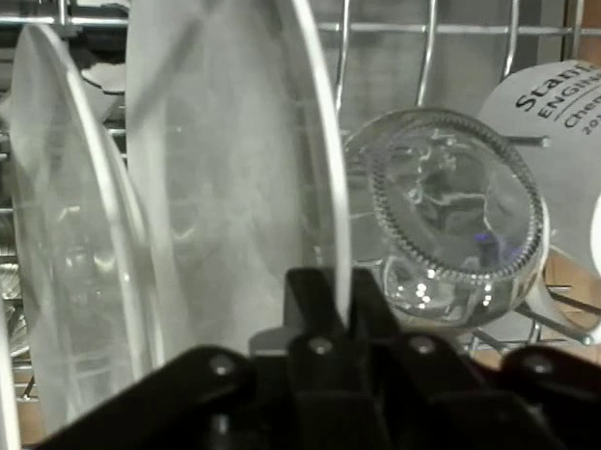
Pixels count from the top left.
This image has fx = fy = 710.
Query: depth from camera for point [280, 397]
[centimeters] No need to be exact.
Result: 12
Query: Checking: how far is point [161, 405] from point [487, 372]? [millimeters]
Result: 60
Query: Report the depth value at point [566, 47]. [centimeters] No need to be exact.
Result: 37
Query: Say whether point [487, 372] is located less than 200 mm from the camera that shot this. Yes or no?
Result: Yes
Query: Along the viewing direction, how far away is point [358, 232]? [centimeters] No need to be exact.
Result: 22
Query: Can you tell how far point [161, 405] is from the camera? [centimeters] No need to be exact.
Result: 11
